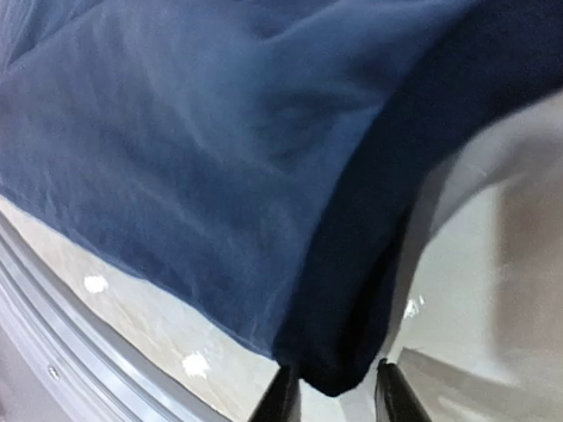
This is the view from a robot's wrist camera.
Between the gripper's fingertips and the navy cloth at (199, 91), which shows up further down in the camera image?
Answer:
The gripper's fingertips are further down in the camera image.
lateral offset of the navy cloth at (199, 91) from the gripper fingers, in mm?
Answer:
About 41 millimeters left.
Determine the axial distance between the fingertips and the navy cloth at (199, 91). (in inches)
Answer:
Roughly 2.2 inches ahead of the tips.
